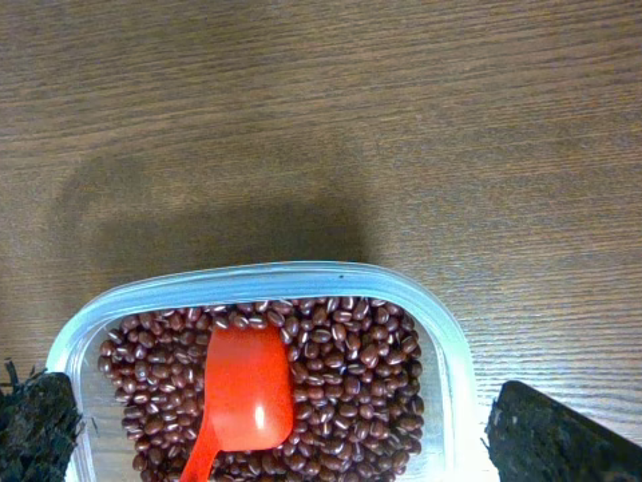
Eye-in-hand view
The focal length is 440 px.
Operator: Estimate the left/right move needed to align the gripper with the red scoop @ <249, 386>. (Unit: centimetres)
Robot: 1.6 centimetres left, approximately.
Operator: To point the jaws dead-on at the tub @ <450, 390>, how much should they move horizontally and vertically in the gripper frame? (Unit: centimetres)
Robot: It's 5.7 centimetres right and 4.0 centimetres down.
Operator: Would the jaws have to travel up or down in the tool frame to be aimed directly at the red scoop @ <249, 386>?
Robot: It's down.
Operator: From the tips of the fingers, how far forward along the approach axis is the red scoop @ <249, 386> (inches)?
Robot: Roughly 2.3 inches.
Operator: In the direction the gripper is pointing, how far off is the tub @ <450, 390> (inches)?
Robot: 1.8 inches ahead.
